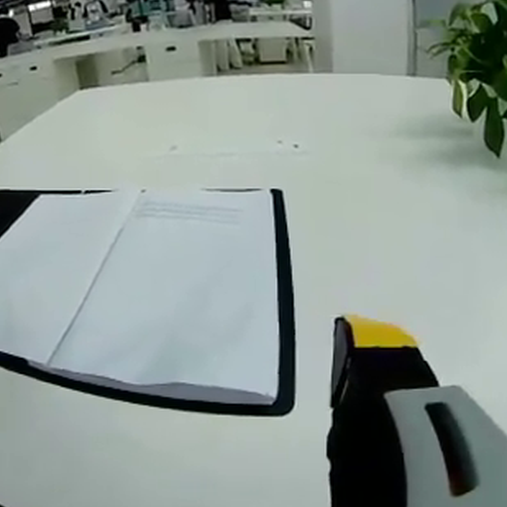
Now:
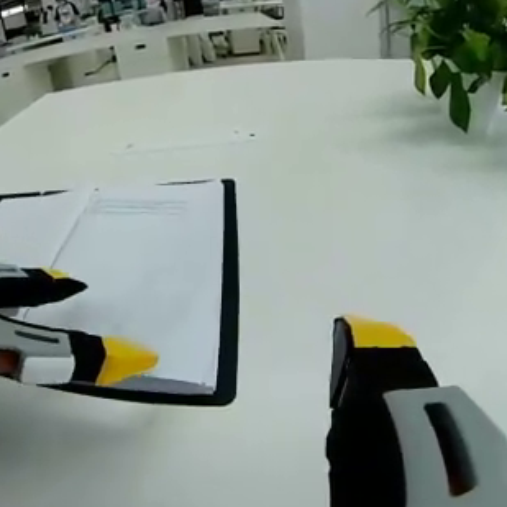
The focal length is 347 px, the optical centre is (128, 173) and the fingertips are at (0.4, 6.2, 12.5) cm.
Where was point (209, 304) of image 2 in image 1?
[265, 315]
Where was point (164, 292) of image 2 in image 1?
[220, 301]
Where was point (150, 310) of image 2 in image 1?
[205, 319]
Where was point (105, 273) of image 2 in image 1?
[157, 277]
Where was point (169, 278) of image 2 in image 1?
[223, 286]
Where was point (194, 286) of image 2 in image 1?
[249, 296]
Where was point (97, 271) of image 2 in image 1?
[148, 275]
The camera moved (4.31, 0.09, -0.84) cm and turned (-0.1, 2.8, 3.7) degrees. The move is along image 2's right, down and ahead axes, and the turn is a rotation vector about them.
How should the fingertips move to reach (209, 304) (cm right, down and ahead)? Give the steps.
Same point in image 1: (265, 315)
Lens distortion: too large to triangulate
Depth ~ 28.2 cm
Right of the camera ~ 7.0 cm
Down from the camera ~ 11.4 cm
Offset = (right, down, depth) - fingertips = (7.0, 11.4, 28.2) - (0.4, 6.2, 12.5) = (6.6, 5.2, 15.7) cm
Between the fingers? no
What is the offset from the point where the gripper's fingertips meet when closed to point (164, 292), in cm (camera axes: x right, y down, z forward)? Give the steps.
Same point in image 1: (220, 301)
Lens distortion: too large to triangulate
Depth ~ 30.7 cm
Right of the camera ~ 3.4 cm
Down from the camera ~ 11.1 cm
Offset = (right, down, depth) - fingertips = (3.4, 11.1, 30.7) - (0.4, 6.2, 12.5) = (3.0, 4.9, 18.2) cm
Between the fingers? no
